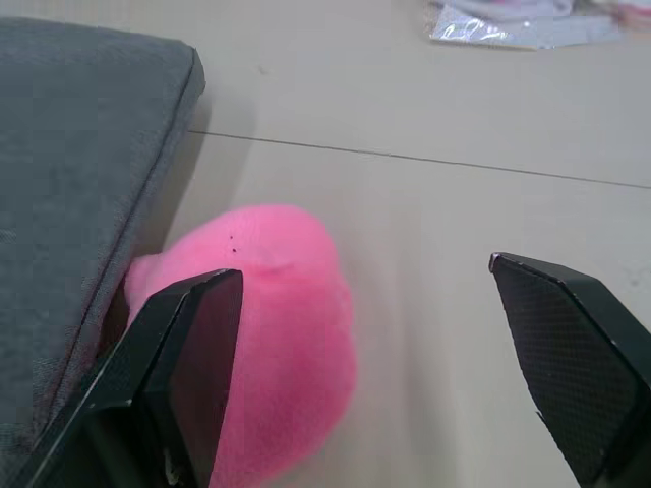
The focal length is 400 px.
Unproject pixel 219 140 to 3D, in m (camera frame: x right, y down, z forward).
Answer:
(-0.058, -0.056, 0.221)

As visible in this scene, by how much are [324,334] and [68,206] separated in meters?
0.095

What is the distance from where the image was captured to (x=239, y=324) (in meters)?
0.110

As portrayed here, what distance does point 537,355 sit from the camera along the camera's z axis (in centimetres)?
8.1

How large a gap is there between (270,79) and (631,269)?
229 millimetres

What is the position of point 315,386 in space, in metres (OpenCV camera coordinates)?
(-0.002, 0.042, 0.117)

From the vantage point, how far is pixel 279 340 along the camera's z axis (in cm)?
11.4

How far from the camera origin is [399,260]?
0.610 feet

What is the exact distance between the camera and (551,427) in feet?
0.251

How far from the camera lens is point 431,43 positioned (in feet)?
0.969

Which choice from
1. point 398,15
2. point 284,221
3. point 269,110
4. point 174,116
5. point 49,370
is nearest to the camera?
point 49,370

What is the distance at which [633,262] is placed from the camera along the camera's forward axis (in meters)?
0.201

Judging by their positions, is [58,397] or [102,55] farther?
[102,55]

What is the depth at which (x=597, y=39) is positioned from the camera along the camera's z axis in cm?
32.2

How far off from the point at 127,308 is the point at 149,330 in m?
0.082

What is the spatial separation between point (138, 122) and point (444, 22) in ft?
0.856

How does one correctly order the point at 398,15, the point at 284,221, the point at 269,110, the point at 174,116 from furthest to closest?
1. the point at 398,15
2. the point at 269,110
3. the point at 174,116
4. the point at 284,221

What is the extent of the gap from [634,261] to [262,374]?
0.200 metres

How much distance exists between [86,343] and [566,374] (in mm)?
121

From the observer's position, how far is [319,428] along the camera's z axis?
0.117 metres

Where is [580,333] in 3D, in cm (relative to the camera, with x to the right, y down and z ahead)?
(4.4, 1.6, 6.7)

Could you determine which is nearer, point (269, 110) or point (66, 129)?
point (66, 129)

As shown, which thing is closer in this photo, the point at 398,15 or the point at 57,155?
the point at 57,155
